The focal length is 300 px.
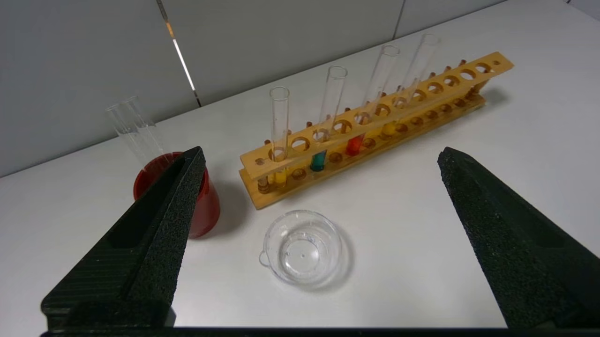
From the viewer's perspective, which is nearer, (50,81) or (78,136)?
(50,81)

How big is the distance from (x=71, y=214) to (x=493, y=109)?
2.229 ft

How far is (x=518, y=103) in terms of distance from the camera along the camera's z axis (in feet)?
1.703

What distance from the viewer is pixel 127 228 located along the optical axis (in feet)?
0.264

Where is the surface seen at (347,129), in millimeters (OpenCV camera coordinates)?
(65, -47, 389)

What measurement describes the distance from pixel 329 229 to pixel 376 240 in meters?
0.062

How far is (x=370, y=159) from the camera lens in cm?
46.0

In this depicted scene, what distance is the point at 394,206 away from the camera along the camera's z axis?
0.418 metres

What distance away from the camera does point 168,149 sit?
0.473 m

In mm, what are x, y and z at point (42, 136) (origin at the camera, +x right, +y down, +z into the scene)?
(-371, -43, 436)

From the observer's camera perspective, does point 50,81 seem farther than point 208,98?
No

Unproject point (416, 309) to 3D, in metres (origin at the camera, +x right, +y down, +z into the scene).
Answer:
(0.138, 0.166, 0.348)

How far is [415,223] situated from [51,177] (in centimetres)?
53.4

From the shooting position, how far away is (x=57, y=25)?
0.343 meters

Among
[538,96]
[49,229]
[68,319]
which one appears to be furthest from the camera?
[538,96]

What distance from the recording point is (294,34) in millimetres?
508

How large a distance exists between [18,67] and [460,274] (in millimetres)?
587

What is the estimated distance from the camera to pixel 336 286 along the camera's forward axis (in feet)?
1.193

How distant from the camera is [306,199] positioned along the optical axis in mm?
427

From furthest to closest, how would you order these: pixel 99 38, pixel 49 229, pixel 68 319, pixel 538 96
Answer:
pixel 538 96
pixel 49 229
pixel 99 38
pixel 68 319

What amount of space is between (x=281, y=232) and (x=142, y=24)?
32.4cm

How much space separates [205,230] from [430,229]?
29.3 centimetres

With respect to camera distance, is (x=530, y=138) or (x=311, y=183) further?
(x=530, y=138)
